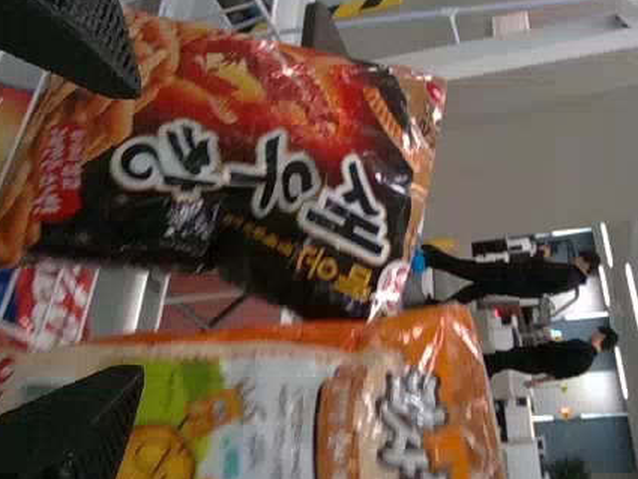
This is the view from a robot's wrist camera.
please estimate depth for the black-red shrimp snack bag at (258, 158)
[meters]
It's roughly 0.269 m from the lens.
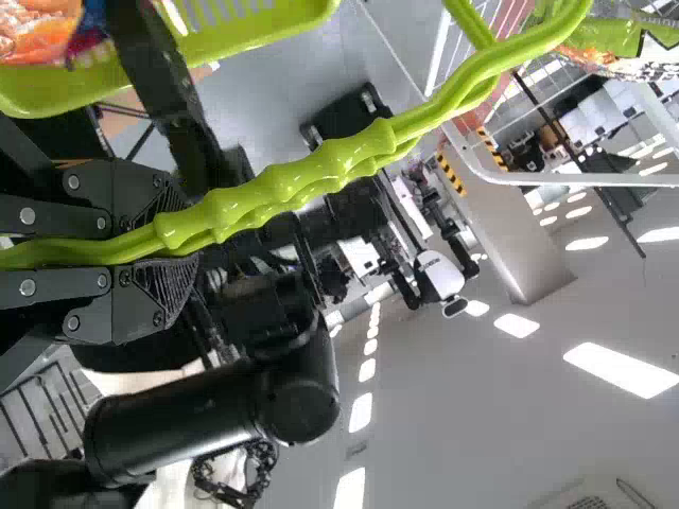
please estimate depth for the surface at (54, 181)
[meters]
It's roughly 0.146 m from the lens.
